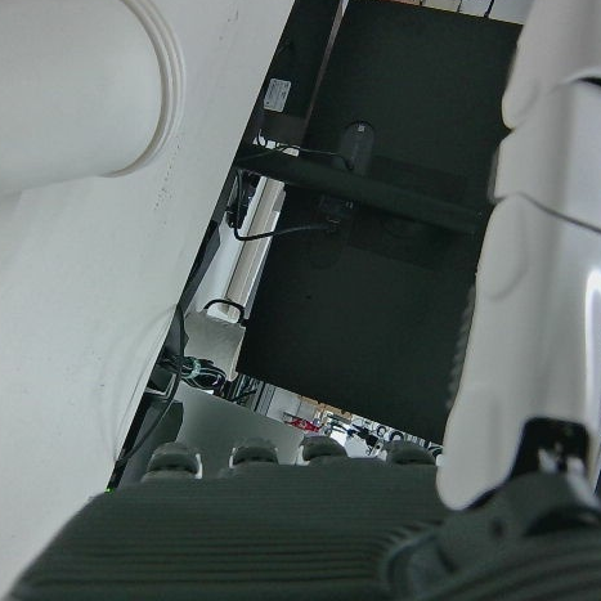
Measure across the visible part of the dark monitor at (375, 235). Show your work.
True size ≈ 52.8 cm
Edge pixels: (339, 407), (423, 8)
Size in pixels = √((423 − 339)² + (407 − 8)²) = 408 px
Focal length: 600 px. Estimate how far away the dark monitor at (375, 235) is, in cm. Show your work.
Depth = focal length × true size / size in pixels = 600 × 52.8 / 408 = 77.6 cm
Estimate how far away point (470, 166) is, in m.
0.739
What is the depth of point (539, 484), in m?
0.080
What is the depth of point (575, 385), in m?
0.109
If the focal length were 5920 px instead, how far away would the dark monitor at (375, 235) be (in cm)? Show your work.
Depth = focal length × true size / size in pixels = 5920 × 52.8 / 408 = 766.1 cm
